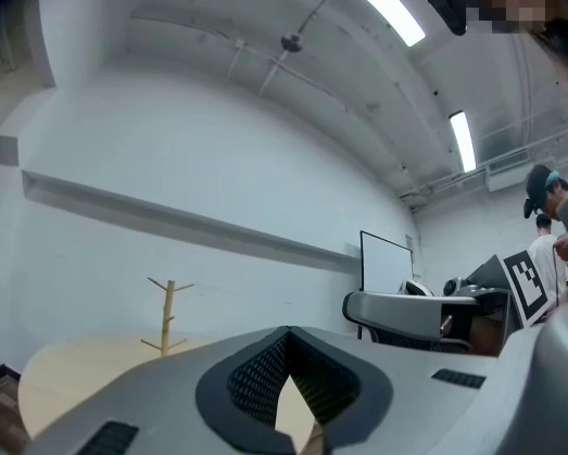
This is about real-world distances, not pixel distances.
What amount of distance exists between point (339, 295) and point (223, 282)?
46.04 inches

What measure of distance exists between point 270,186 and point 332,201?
28.63 inches

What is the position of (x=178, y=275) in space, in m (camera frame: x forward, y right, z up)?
(0.919, -0.672, -0.293)

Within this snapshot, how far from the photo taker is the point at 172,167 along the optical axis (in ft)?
3.081

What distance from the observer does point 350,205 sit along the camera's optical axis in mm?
1851

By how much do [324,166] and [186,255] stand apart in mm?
1626

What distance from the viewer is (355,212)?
6.168 feet

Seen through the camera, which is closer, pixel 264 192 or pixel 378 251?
pixel 264 192

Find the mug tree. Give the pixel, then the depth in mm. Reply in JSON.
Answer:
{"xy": [167, 314], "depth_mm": 391}

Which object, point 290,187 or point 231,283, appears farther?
point 290,187

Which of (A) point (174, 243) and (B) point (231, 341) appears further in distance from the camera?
(A) point (174, 243)

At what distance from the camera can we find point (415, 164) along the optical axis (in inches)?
98.35

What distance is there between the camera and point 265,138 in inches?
57.15

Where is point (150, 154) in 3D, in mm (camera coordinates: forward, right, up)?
(880, -878, 495)

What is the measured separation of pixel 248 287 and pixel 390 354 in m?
1.179

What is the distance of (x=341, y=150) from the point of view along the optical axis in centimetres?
218.2

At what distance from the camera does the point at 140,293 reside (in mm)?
762

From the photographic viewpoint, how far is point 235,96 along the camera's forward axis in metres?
1.428
